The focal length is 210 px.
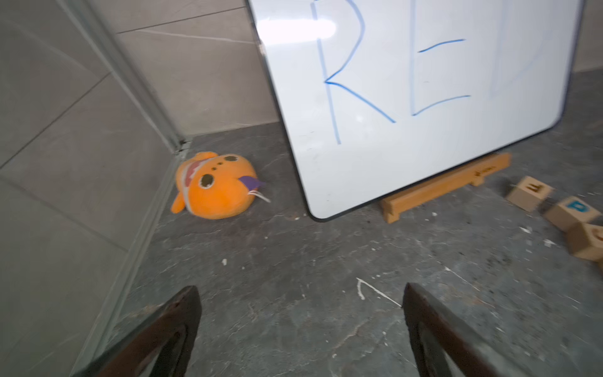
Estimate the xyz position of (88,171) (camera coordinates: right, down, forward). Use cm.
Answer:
(-36.5, -1.5, 36.1)

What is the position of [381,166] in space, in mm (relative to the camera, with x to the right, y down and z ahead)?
(108, -18, 283)

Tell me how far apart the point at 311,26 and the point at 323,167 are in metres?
0.142

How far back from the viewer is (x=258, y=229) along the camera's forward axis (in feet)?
1.174

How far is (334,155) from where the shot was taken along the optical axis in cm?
26.4

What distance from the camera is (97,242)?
36.1 cm

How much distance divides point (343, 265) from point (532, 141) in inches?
16.17

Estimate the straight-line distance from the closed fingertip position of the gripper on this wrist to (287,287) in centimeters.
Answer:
21.9

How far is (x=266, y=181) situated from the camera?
421 mm

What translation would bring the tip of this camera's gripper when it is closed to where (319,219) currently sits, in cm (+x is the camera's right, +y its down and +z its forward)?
(2.6, -0.1, 19.3)

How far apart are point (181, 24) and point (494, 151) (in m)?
0.599

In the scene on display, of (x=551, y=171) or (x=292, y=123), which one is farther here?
(x=551, y=171)

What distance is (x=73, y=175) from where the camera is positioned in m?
0.340

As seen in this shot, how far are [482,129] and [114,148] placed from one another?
633mm

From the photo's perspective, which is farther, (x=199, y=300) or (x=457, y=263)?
(x=457, y=263)

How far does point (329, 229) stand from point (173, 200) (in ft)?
1.051

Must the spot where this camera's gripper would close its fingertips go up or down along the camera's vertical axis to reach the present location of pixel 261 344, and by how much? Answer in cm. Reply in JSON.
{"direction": "down", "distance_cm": 13.8}

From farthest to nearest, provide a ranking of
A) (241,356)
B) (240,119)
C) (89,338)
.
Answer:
(240,119)
(89,338)
(241,356)

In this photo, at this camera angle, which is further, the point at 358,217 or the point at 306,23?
the point at 358,217

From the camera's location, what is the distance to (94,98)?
390 millimetres

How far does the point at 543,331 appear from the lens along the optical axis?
0.747 ft

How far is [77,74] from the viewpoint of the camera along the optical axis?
36.8 centimetres

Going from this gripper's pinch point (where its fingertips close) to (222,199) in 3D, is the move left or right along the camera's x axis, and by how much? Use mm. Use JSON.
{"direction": "left", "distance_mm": 117}

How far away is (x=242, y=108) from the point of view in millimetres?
539

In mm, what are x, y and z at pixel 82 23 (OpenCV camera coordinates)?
(-403, -271, 388)

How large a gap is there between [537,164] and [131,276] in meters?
0.697

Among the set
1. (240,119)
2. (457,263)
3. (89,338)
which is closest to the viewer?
(457,263)
